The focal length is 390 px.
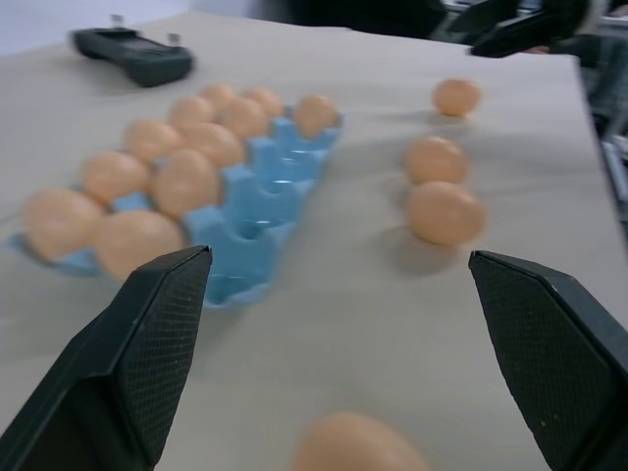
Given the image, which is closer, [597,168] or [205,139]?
[205,139]

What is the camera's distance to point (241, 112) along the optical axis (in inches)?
10.89

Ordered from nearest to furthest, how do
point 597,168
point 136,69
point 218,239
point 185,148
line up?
point 218,239 < point 185,148 < point 597,168 < point 136,69

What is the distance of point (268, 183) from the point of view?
0.249m

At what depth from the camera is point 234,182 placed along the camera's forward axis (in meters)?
0.218

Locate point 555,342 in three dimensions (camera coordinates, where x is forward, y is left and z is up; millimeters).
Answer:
(68, -42, -19)

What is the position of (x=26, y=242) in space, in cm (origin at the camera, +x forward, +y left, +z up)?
(18.4, 14.1, -0.2)

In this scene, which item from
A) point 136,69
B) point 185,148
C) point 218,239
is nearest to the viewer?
point 218,239

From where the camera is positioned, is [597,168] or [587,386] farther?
[597,168]

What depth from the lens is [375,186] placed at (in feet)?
0.925

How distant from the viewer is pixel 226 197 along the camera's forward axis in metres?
0.216

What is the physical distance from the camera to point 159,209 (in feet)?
0.668

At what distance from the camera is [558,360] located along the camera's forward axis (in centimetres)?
6.7

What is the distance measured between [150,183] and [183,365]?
16.3 cm

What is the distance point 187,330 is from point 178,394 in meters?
0.013

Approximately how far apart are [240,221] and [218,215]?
0.82 inches

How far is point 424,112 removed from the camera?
397 millimetres

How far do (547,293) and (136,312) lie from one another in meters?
0.073

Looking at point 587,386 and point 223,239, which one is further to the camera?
point 223,239

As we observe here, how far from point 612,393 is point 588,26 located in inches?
12.83

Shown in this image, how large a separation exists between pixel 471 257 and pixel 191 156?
16.0 centimetres

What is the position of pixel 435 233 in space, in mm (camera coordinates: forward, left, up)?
(220, -67, 3)

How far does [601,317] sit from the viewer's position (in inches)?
2.53
